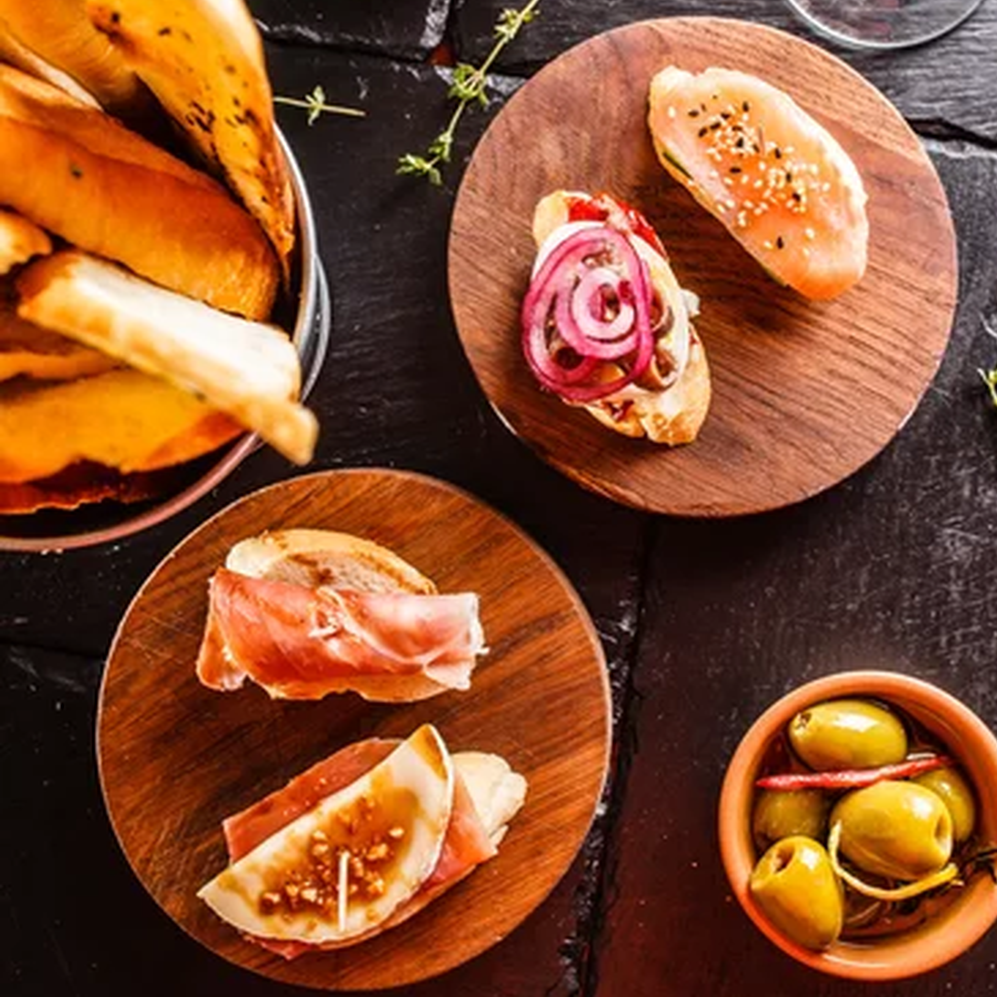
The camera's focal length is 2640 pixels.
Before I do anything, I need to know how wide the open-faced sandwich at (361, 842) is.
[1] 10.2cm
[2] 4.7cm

2

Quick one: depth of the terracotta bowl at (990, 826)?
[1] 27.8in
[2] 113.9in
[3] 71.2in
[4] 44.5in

1

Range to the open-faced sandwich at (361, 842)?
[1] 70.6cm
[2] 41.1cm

1

